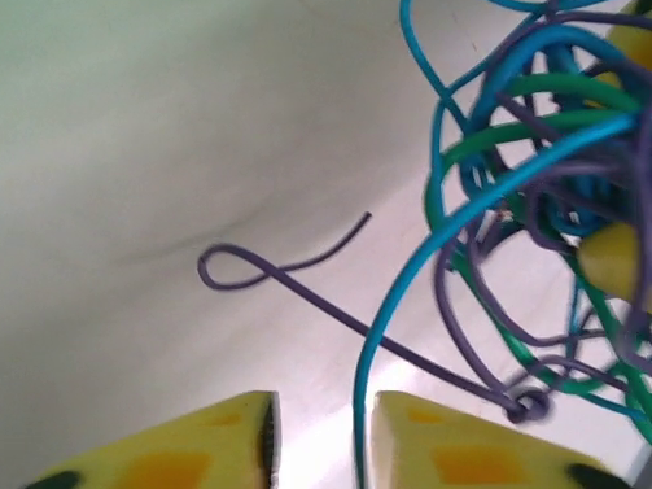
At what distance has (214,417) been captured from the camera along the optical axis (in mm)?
81

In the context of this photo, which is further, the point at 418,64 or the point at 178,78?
the point at 418,64

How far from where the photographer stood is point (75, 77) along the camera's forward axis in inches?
5.54

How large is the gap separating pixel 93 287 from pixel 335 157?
9.0 centimetres

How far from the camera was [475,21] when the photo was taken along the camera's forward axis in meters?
0.231

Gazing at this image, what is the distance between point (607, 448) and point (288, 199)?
0.178 metres

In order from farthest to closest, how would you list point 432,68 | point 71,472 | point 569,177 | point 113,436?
point 432,68, point 113,436, point 569,177, point 71,472

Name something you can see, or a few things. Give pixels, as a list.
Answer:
- purple strand (291,286)

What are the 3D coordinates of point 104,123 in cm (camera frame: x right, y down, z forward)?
(-6.3, -3.4, 14.3)

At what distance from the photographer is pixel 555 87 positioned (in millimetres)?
88

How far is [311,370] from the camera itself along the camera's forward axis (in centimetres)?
16.2

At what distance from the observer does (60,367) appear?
0.128 m

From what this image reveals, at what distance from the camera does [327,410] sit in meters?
0.162

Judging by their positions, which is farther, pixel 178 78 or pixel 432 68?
pixel 432 68

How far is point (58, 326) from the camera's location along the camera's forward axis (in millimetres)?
129

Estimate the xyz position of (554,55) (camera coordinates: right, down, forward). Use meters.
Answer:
(0.041, -0.034, 0.091)

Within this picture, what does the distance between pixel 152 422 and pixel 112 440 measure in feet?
0.035

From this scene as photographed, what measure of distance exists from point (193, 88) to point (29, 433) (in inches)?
4.15
